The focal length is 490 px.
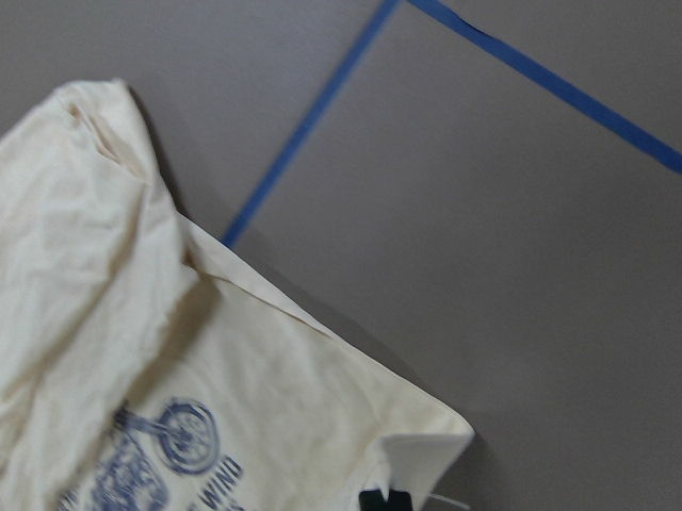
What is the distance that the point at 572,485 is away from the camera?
0.905 ft

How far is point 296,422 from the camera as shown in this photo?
317 millimetres

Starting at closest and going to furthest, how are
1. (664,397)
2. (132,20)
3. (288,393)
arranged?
(664,397) → (288,393) → (132,20)

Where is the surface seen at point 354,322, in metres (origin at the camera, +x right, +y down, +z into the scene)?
(0.008, 0.043, 0.311)

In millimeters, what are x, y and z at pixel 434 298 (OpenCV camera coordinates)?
(56, 27, 299)

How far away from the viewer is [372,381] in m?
0.31

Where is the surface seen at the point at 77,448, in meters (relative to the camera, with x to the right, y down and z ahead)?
(-0.195, 0.143, 0.361)

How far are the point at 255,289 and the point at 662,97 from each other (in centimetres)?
26.4

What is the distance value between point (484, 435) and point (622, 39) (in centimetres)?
23.9

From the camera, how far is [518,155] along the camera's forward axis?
0.947ft

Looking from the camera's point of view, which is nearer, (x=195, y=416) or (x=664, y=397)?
(x=664, y=397)

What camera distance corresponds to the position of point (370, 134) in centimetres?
31.2

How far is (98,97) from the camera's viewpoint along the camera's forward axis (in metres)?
0.35

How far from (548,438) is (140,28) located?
386mm

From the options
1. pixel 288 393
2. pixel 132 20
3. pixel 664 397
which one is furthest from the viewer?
pixel 132 20

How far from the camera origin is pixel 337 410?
1.019 ft

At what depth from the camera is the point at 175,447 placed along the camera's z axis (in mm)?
338

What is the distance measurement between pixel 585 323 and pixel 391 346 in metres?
0.11

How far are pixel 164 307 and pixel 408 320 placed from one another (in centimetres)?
16.7

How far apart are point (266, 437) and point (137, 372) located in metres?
0.11

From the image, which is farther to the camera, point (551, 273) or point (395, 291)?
point (395, 291)

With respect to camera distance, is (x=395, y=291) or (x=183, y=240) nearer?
(x=395, y=291)

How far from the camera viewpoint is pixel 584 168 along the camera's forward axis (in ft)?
0.92
